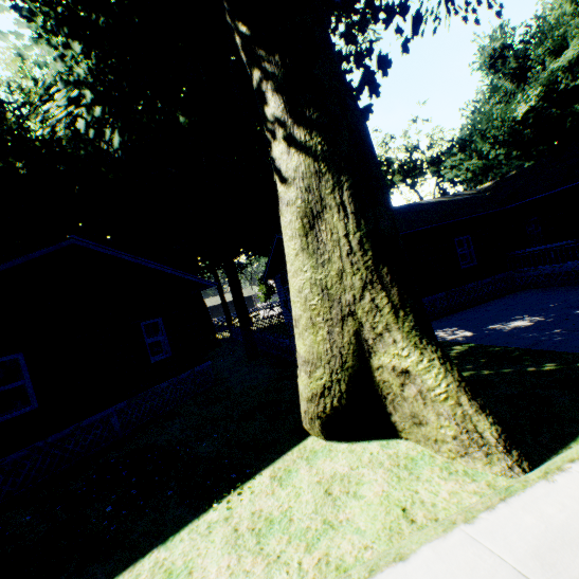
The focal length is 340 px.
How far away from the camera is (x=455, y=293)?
17.8 meters

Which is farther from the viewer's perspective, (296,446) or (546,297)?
(546,297)

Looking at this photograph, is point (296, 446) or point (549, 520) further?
point (296, 446)

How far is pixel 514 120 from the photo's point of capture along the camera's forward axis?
38.9 meters

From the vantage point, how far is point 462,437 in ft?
17.0

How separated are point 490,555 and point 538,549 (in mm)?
452

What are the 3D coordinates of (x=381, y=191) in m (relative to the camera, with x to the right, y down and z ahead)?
(1.87, -2.00, 7.04)

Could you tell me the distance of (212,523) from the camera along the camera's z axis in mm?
5258

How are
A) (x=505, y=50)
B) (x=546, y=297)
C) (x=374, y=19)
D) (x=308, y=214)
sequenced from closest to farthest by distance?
(x=308, y=214)
(x=546, y=297)
(x=374, y=19)
(x=505, y=50)

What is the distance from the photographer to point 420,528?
13.6ft

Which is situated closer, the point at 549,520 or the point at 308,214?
the point at 549,520

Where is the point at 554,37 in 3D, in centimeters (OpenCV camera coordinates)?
(2769, -2633, 3727)

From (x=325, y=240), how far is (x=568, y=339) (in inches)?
297

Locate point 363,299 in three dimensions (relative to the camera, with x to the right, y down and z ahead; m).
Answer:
(1.42, 0.19, 6.55)

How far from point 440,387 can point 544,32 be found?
49244 mm

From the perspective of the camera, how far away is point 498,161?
156 feet

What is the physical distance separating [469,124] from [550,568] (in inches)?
2255

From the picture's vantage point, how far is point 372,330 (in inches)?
252

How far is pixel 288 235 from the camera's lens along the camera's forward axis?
299 inches

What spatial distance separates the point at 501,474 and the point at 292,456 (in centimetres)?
363

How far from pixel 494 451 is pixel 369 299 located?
303 cm

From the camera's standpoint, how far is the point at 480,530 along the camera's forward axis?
3.78 metres

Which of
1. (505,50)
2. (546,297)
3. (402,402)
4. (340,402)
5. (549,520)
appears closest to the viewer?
(549,520)
